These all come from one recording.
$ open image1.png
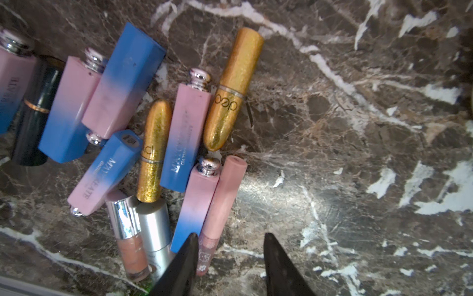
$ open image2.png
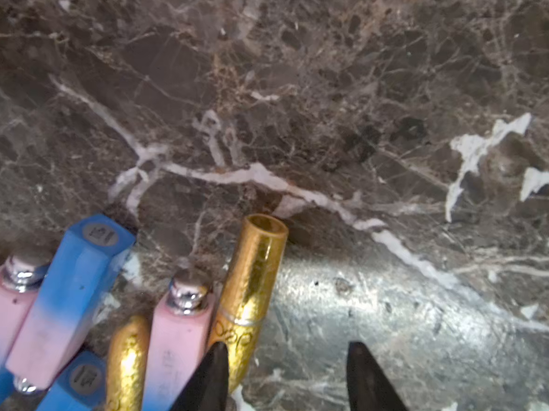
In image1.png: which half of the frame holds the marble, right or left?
Right

